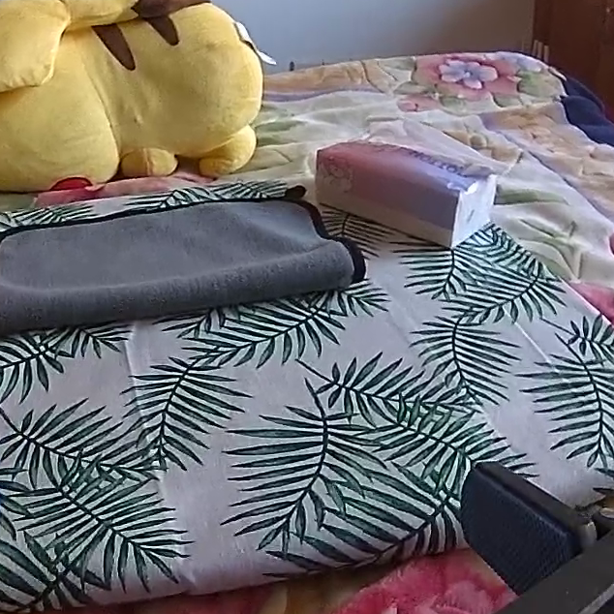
Of the two, the tissue box near (429, 197) and the leaf-print cloth near (235, 445), the farther is the tissue box.
Of the two, the grey towel near (149, 262) and the yellow plush toy near (58, 87), the farther is the yellow plush toy.
The actual length of the tissue box near (429, 197) is close to 171 mm.
The tissue box near (429, 197) measures 77 mm across.
The 3D distance between the grey towel near (149, 262) and the leaf-print cloth near (235, 445) comes to 221 mm.
